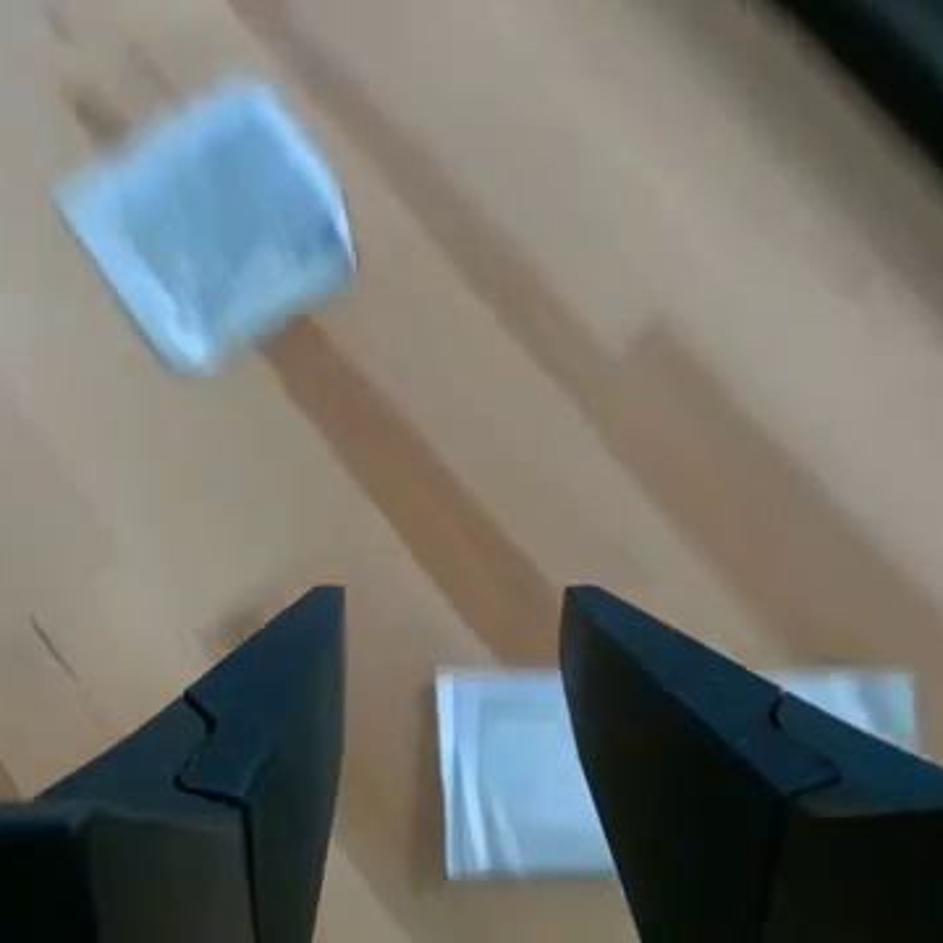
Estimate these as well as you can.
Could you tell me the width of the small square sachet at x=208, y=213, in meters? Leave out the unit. 0.053
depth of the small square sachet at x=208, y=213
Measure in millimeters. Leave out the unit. 180
